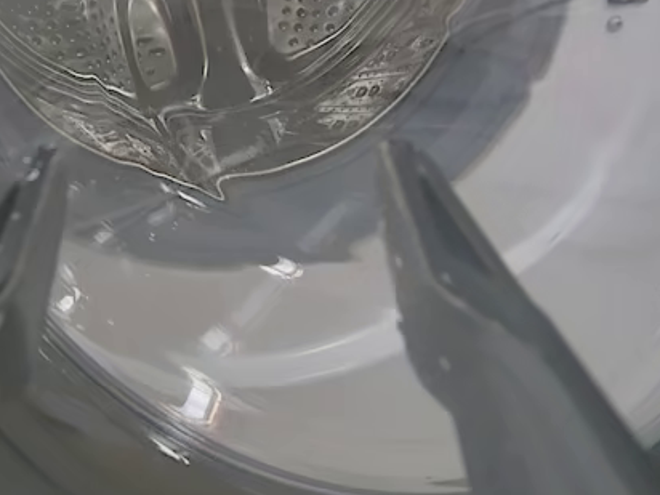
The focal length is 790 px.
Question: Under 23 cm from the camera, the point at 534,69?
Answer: no

